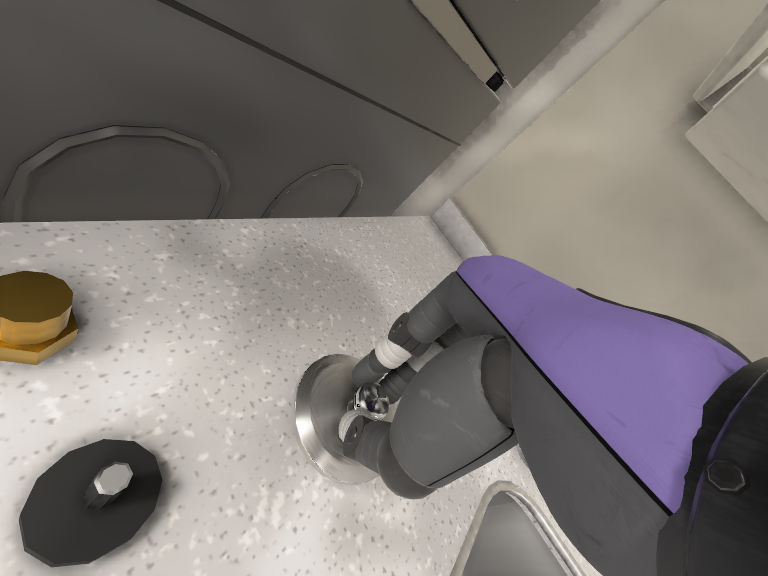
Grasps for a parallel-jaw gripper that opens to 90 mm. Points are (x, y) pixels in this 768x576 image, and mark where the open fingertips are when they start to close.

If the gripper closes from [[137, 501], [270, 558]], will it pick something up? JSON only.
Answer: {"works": false, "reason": "slips"}

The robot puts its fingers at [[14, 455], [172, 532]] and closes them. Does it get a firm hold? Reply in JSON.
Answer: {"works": true}

